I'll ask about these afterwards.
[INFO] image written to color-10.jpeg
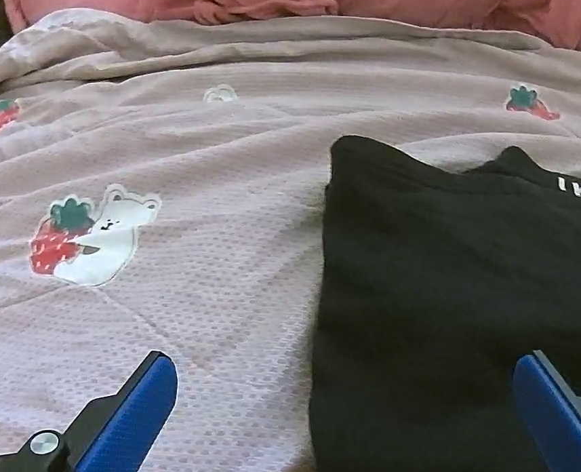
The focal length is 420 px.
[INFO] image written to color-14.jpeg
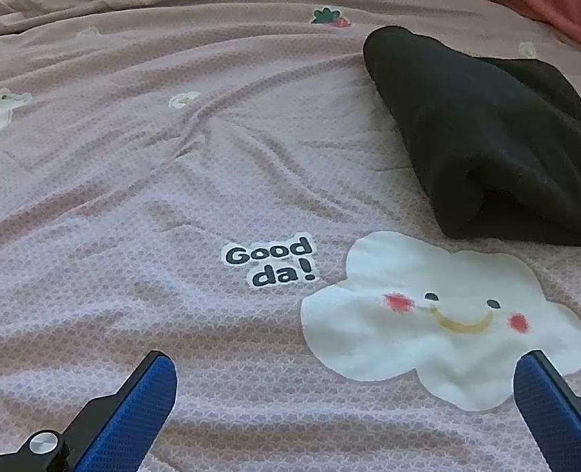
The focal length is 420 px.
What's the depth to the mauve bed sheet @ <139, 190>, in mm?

259 mm.

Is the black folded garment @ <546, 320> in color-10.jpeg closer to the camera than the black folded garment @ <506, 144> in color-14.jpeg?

Yes.

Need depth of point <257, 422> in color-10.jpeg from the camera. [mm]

169 mm.

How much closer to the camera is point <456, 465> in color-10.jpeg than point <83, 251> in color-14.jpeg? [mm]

84 mm.

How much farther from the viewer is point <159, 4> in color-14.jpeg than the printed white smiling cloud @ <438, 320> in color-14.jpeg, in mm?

323 mm.

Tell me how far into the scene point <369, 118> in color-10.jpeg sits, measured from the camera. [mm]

327 mm.

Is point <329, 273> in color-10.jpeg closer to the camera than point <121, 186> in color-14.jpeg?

Yes.

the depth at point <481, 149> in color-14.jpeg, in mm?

203 mm.

